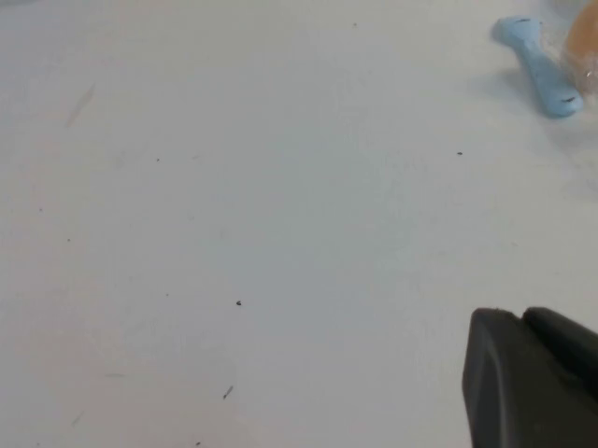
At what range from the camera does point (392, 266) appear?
1.009 ft

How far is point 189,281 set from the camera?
1.068ft

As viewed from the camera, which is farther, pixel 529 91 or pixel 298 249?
pixel 529 91

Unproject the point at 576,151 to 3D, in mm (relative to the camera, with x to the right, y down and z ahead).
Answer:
(168, -48, 350)

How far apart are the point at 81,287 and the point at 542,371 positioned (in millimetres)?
301

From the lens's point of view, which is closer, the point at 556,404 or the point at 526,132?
the point at 556,404

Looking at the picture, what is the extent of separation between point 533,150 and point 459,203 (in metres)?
0.066

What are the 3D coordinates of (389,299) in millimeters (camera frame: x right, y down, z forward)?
(45, 36, 292)

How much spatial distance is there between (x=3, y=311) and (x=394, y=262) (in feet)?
0.745

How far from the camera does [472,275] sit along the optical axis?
0.294 meters

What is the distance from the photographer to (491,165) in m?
0.354

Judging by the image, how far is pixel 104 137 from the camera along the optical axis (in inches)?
18.10

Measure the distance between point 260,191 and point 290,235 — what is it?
0.165 feet

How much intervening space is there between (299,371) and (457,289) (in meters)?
0.090

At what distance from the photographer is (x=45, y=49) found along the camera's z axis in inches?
23.87

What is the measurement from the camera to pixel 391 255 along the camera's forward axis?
0.313 m

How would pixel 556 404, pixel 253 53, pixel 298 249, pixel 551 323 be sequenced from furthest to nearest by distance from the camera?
pixel 253 53
pixel 298 249
pixel 551 323
pixel 556 404

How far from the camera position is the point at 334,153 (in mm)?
392

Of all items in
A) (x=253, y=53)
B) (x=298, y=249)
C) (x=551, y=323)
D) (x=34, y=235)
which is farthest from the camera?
(x=253, y=53)

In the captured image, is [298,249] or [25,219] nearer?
[298,249]

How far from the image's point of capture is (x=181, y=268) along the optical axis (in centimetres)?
33.4

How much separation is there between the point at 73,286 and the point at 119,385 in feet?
0.281

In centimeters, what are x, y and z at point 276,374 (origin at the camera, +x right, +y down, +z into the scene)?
(-1.2, 6.9, 27.0)
